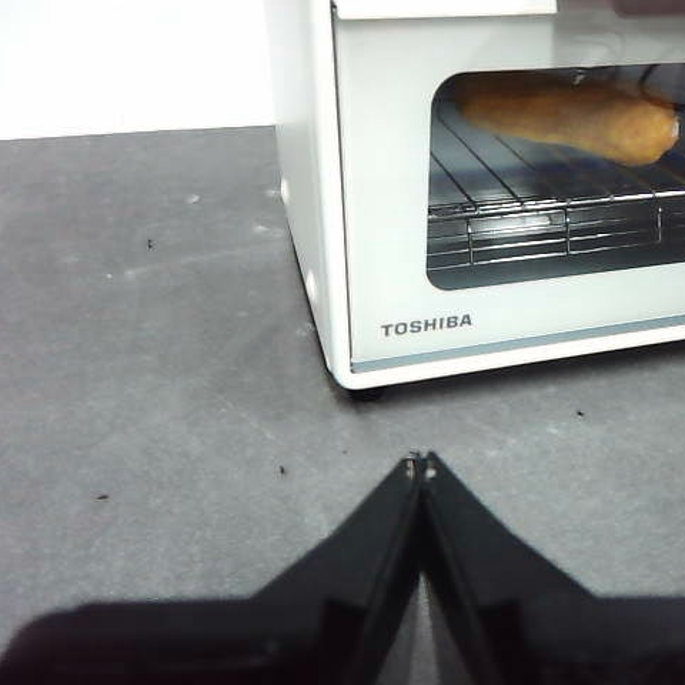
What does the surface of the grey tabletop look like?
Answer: It is a mottled grey with a few small dark specks and some faint pale smudges.
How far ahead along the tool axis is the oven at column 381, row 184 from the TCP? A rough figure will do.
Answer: 14 centimetres in the pointing direction.
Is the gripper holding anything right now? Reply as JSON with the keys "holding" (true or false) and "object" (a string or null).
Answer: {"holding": false, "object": null}
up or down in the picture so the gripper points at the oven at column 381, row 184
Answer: It has to go up to point at the oven at column 381, row 184.
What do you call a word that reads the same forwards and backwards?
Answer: A palindrome
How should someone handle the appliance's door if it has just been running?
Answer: Use the handle and avoid the hot glass.
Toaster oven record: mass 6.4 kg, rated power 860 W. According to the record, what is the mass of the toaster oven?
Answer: The toaster oven's mass is 6.4 kg.
